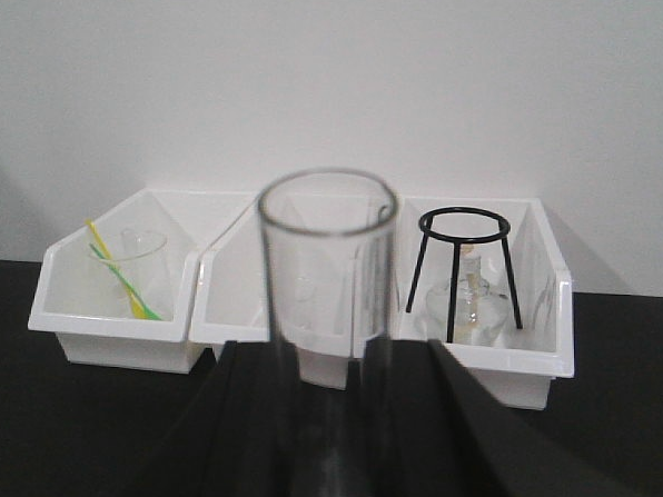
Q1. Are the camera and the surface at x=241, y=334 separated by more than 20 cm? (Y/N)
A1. Y

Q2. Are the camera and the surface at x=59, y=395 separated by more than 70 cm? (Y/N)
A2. N

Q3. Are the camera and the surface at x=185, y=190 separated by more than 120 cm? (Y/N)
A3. N

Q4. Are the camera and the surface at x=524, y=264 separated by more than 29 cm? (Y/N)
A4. Y

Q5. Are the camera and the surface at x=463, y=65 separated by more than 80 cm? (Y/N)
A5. N

